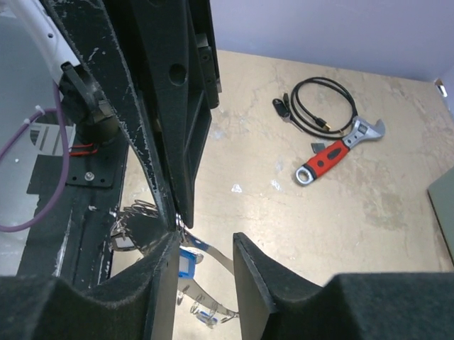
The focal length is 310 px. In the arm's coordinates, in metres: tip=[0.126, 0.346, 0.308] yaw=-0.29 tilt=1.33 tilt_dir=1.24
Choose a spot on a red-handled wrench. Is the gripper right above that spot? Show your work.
Red-handled wrench: at (320, 163)
Spot straight below the gripper: (166, 303)
Gap right in the image ≈ 0.256 m
Gap up in the image ≈ 0.235 m
Image right, in the arm's axes = (cos(yaw), sin(yaw)) = (cos(-0.29), sin(-0.29)) = (0.958, -0.286)
Image up, in the arm's axes = (-sin(yaw), cos(yaw)) = (0.286, 0.958)
Move = gap right × image right + gap up × image up = 0.256 × (0.958, -0.286) + 0.235 × (0.286, 0.958) = (0.312, 0.152) m
Target = tip + move = (0.126, 0.346) + (0.312, 0.152) = (0.438, 0.498) m
Distance to move = √(0.312² + 0.152²) = 0.347 m
Lined up (within 0.02 m)? 0.347 ≥ 0.02, so no
